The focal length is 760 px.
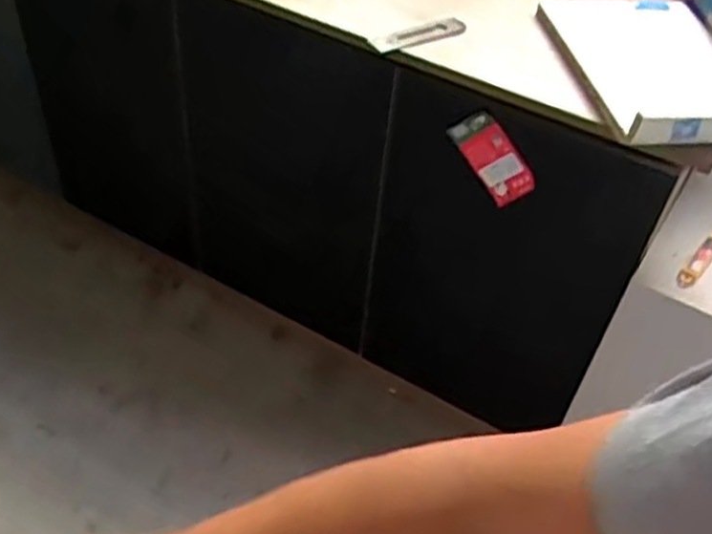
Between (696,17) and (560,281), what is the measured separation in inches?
19.72

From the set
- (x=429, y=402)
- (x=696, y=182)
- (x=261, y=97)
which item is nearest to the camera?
(x=696, y=182)

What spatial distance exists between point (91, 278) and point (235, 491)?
536 mm

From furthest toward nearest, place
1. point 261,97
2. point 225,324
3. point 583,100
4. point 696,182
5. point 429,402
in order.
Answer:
point 225,324, point 429,402, point 261,97, point 696,182, point 583,100

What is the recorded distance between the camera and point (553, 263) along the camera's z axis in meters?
1.260

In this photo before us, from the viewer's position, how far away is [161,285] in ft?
5.311

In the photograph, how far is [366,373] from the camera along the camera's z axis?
4.798 ft

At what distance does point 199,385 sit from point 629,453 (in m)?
1.281

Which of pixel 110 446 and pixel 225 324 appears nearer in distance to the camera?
pixel 110 446

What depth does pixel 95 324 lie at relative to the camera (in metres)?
1.516

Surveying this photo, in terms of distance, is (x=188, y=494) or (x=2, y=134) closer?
(x=188, y=494)

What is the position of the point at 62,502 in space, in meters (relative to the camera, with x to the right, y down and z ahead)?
(-0.523, 0.420, 1.326)

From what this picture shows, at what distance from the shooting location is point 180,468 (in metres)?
1.410

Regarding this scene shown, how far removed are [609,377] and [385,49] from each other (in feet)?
1.853

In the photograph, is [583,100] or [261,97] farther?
[261,97]

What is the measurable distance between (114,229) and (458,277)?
801 millimetres

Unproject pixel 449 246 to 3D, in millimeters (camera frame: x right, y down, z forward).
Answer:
(158, -33, 1296)

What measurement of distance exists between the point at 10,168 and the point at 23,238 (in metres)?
0.235

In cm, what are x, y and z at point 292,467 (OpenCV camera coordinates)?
(-12.5, 39.6, 147.6)

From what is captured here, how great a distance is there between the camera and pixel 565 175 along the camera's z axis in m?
1.032

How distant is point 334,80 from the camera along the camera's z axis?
115.1 cm

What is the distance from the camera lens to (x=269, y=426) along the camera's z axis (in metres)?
1.476

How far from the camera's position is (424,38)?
0.973 metres
